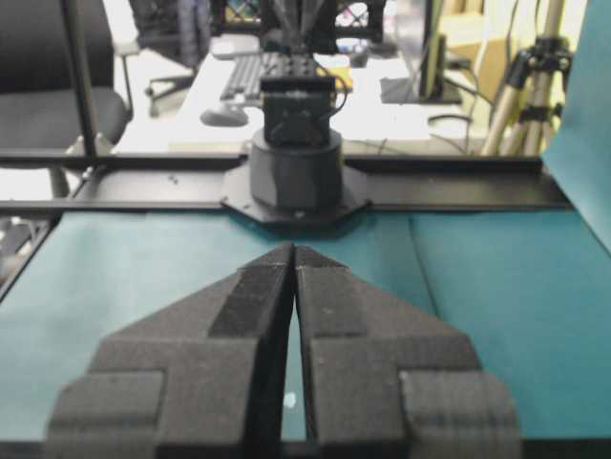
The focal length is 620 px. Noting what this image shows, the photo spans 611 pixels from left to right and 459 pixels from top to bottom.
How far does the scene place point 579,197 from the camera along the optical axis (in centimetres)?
78.5

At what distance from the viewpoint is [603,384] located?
53.1 centimetres

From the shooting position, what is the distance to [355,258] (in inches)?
27.21

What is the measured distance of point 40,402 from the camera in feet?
1.66

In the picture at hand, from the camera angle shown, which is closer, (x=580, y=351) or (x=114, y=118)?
(x=580, y=351)

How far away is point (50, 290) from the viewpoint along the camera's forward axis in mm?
639

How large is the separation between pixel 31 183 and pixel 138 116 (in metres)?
2.01

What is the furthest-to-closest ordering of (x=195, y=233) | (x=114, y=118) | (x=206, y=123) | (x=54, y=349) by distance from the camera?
(x=114, y=118)
(x=206, y=123)
(x=195, y=233)
(x=54, y=349)

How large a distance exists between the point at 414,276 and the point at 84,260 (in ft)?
1.19

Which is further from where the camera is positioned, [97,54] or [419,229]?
[97,54]

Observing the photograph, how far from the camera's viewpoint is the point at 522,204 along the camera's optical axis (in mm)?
815

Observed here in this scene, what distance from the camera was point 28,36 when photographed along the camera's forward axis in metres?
1.68

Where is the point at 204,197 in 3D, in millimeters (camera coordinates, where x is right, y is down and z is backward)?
(-127, -54, -815)

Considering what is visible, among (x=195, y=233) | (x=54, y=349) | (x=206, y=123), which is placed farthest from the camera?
(x=206, y=123)

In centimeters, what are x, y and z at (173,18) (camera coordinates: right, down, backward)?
(-52.4, -89.7, -253.3)

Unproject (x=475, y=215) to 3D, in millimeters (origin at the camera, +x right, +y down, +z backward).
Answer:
(222, -29, -791)

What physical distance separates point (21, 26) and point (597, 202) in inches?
60.15

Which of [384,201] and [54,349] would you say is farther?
[384,201]

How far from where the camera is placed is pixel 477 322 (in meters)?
0.60

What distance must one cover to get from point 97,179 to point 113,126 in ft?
2.36

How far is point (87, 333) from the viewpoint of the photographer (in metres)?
0.58

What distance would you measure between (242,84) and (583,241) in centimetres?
81.6

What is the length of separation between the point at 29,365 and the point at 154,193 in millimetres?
327
